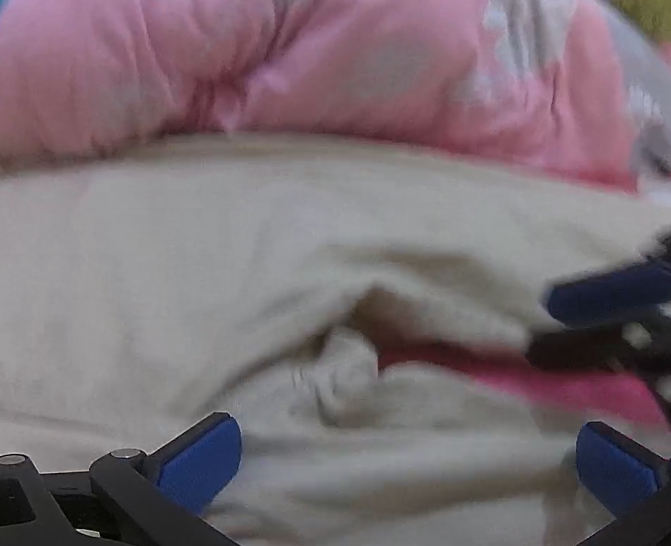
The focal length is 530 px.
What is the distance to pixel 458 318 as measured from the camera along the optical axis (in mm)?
195

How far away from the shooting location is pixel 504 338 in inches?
7.80

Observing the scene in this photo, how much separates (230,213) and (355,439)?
0.156m

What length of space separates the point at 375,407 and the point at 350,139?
26.2 centimetres

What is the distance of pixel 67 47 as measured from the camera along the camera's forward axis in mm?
274

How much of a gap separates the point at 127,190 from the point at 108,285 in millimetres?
93

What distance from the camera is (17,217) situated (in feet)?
0.806

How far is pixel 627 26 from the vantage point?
0.381 m

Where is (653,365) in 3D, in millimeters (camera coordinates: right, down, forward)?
(89, 26, 129)

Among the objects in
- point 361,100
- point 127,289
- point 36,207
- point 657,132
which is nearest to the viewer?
point 127,289

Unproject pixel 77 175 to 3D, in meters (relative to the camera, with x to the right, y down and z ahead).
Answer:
(-0.158, -0.059, 0.292)

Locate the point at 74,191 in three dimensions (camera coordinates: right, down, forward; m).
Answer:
(-0.149, -0.047, 0.274)

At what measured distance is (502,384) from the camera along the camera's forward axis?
190mm

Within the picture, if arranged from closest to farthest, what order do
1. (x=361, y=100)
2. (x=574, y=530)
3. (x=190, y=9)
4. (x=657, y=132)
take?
(x=574, y=530) → (x=190, y=9) → (x=361, y=100) → (x=657, y=132)

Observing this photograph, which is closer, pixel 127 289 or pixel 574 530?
pixel 574 530

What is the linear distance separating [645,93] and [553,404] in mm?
352

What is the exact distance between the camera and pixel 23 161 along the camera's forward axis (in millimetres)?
312

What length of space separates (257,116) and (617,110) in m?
0.298

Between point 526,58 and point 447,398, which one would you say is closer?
point 447,398

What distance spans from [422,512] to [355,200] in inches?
8.54

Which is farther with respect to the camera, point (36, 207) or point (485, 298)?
point (36, 207)

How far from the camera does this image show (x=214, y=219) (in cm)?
26.2

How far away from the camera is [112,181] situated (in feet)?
0.941
